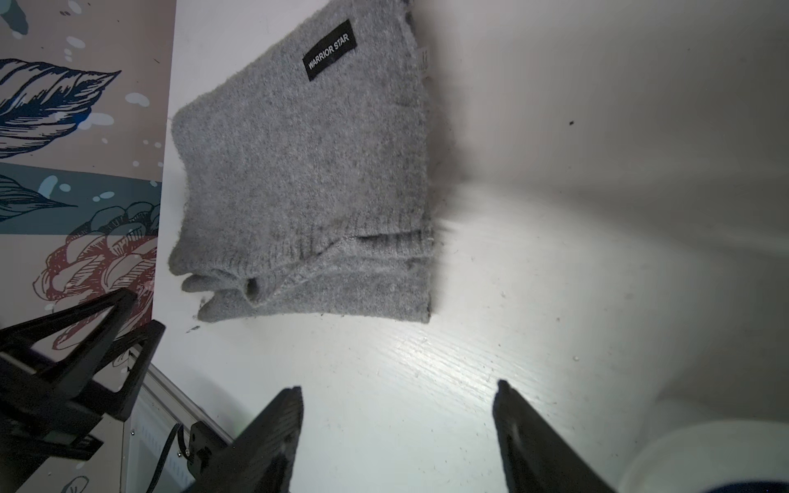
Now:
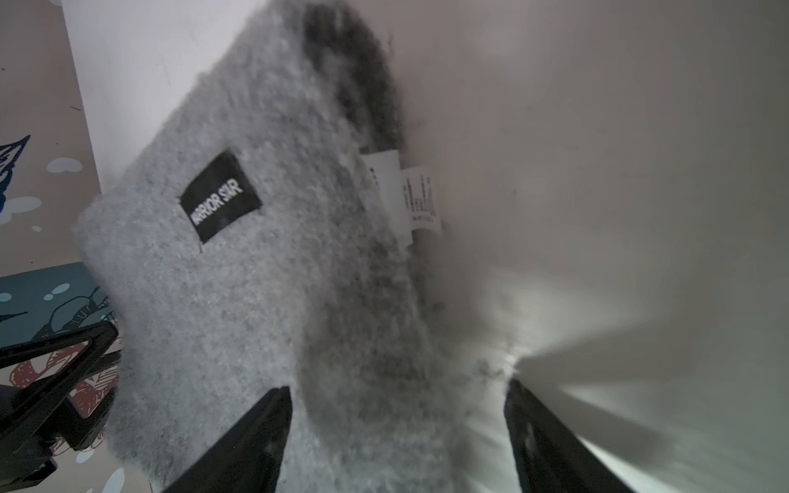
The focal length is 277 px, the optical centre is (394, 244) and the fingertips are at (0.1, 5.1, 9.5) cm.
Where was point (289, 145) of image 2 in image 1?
[379, 12]
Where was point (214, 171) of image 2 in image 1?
[334, 33]
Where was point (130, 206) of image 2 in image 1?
[262, 69]
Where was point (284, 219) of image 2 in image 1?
[366, 50]
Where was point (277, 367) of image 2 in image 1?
[342, 144]
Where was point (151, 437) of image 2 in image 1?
[219, 244]
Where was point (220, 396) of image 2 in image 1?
[295, 181]
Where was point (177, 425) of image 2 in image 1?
[242, 232]
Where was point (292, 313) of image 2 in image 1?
[356, 107]
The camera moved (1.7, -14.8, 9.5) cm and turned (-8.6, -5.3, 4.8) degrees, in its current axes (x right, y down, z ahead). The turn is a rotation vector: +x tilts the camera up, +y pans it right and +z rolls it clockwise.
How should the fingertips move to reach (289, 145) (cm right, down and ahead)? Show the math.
Match in image 1: (379, 12)
Lens distortion: small, but non-square pixels can throw off triangulation
Depth by eye ≈ 7.7 cm
Right of the camera = (x - centre x) · depth / focal length = (289 - 394) · 7.7 / 277 = -2.9 cm
Down from the camera = (y - centre y) · depth / focal length = (145 - 244) · 7.7 / 277 = -2.8 cm
From the fingertips = (right, down, depth) - fingertips = (-2.9, -2.8, 7.7) - (0.1, 5.1, 9.5) = (-3.0, -7.9, -1.8) cm
Would closing now pinch that exact spot? no
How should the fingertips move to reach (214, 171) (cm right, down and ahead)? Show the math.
Match in image 1: (334, 33)
Lens distortion: small, but non-square pixels can throw off triangulation
Depth by eye ≈ 9.5 cm
Right of the camera ≈ -6.2 cm
Down from the camera ≈ -2.3 cm
From the fingertips = (right, down, depth) - fingertips = (-6.2, -2.3, 9.5) - (0.1, 5.1, 9.5) = (-6.3, -7.4, 0.0) cm
Would closing now pinch that exact spot? no
